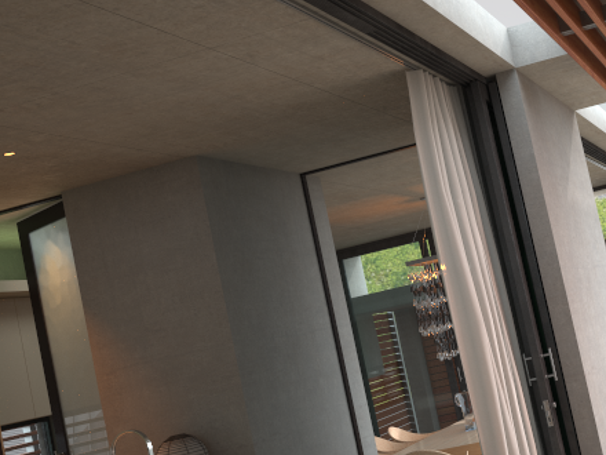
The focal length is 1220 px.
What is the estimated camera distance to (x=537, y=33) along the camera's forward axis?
716 centimetres

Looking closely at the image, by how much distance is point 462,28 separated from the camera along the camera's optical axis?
602 centimetres

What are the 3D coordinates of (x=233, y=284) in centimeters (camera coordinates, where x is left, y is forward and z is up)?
(44, 806, -37)

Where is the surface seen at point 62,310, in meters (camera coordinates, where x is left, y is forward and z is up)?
(1.66, 8.82, -0.58)

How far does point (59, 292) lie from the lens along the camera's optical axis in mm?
8822

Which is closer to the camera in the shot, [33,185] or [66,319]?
[33,185]

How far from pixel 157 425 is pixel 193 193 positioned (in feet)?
4.94

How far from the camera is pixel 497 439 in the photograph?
21.1 feet

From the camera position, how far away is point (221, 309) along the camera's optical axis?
7.90 meters

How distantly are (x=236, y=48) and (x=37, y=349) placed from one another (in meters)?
4.99

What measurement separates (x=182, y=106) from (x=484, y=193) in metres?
1.91

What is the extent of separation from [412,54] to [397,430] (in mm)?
8682

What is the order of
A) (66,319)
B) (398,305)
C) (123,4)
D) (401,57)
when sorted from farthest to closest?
(398,305)
(66,319)
(401,57)
(123,4)

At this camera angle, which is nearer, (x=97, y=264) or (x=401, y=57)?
(x=401, y=57)

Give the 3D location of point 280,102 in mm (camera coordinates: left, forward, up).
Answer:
(122, 6916, 703)

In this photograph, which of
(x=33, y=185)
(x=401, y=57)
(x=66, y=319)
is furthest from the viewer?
(x=66, y=319)

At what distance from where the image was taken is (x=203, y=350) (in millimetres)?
7933

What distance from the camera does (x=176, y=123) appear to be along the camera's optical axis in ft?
22.8

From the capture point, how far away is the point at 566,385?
7.05 m

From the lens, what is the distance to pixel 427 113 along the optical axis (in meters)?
6.63

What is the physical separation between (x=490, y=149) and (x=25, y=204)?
332cm

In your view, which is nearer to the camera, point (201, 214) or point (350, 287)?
point (201, 214)

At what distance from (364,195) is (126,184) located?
3972 mm
